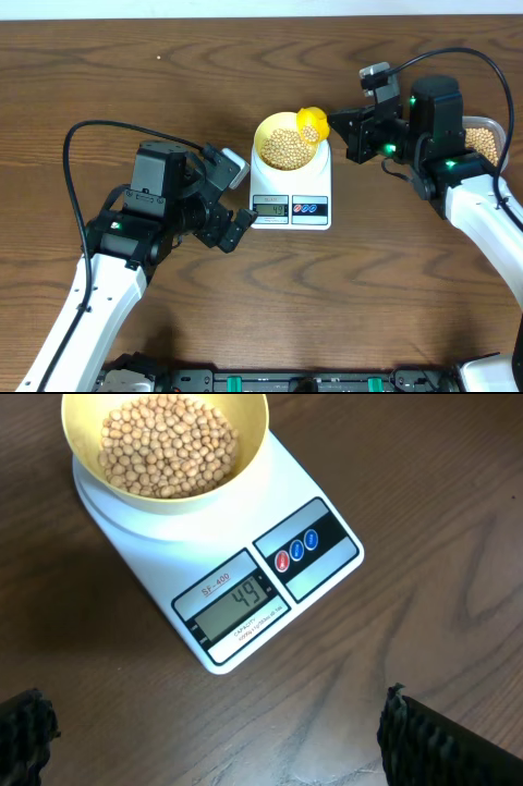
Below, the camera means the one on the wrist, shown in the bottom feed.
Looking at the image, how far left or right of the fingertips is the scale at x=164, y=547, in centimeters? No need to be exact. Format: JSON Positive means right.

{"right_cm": -4}

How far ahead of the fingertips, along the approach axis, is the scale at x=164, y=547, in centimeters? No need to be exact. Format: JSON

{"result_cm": 16}

